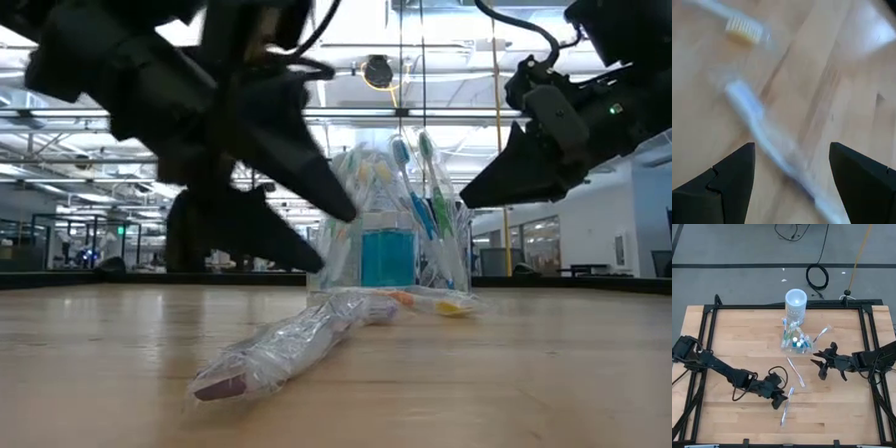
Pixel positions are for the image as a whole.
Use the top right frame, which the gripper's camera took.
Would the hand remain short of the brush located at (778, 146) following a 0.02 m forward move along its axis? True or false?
true
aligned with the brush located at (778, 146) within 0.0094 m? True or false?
false
